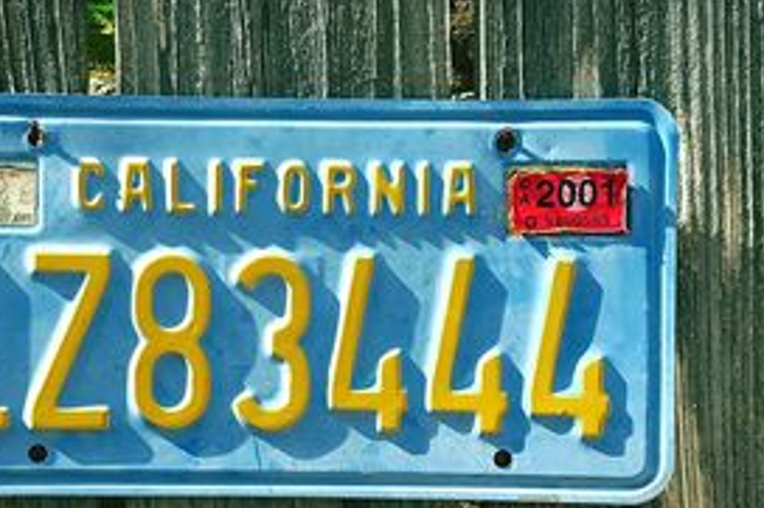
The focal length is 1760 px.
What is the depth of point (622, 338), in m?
0.67
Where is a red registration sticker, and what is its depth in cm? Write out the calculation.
Position in the image: (568, 200)
Opposite edges: (509, 203), (627, 200)
Span in the image = sqrt((627 - 509)**2 + (203 - 200)**2) = 118 px
Physical span ~ 4.5 cm
Distance = focal length * physical span / span in the image = 1760 * 4.5 / 118 = 67.1 cm
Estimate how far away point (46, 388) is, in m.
0.67
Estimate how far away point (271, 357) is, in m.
0.67
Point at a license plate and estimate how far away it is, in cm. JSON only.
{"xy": [273, 296], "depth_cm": 66.9}
